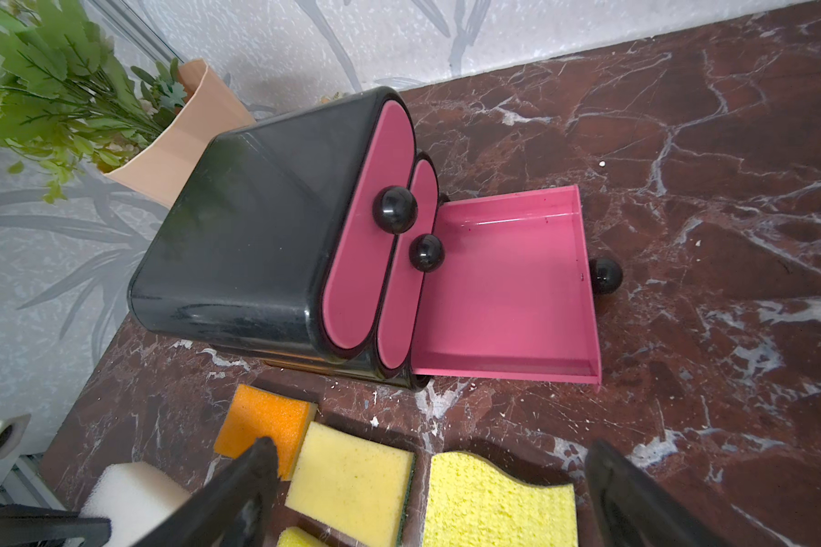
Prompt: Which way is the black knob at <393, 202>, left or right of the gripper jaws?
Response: Easy: left.

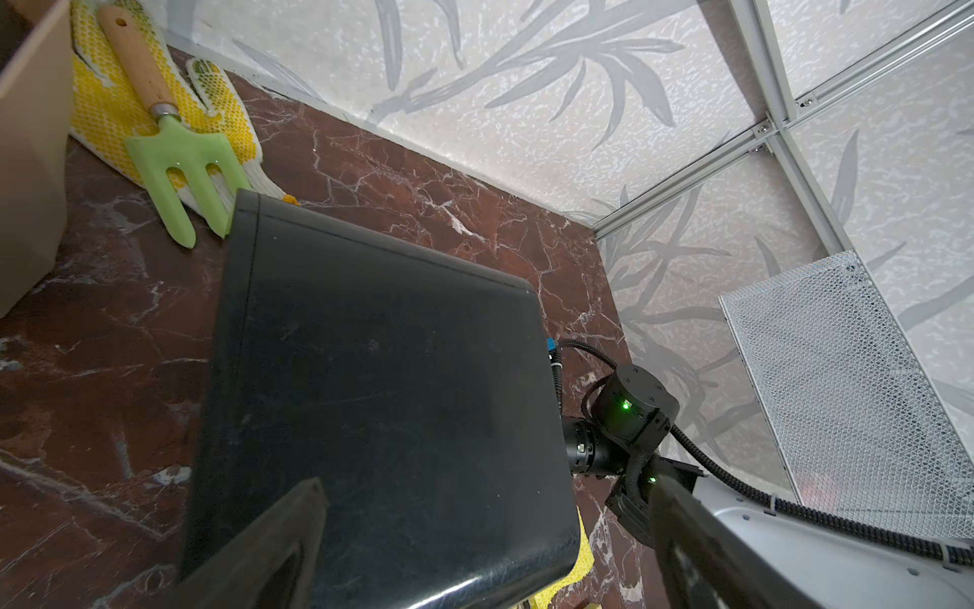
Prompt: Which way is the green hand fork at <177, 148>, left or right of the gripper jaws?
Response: Easy: left.

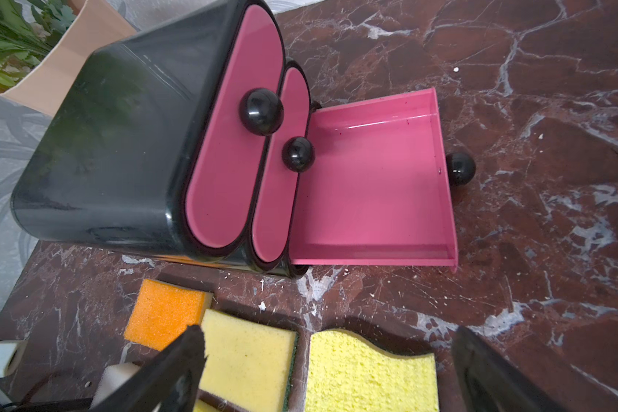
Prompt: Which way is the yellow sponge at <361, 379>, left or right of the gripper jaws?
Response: Easy: right.

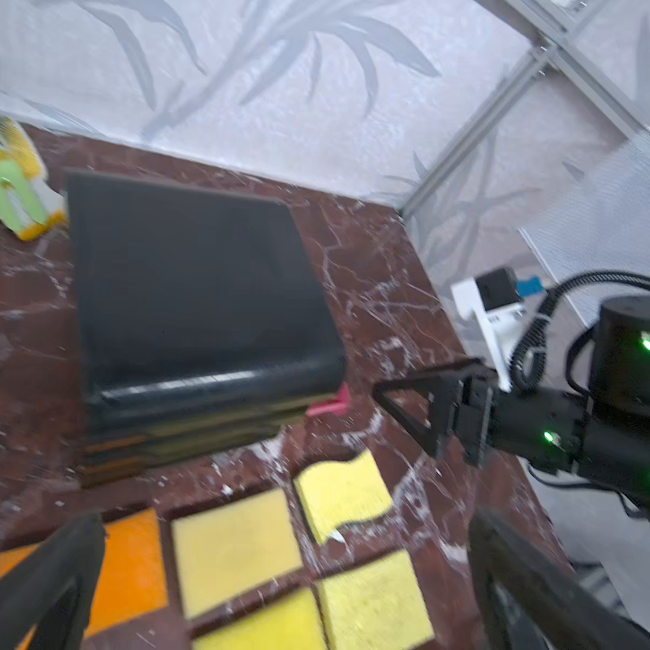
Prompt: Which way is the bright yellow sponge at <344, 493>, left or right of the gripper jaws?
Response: Easy: right.

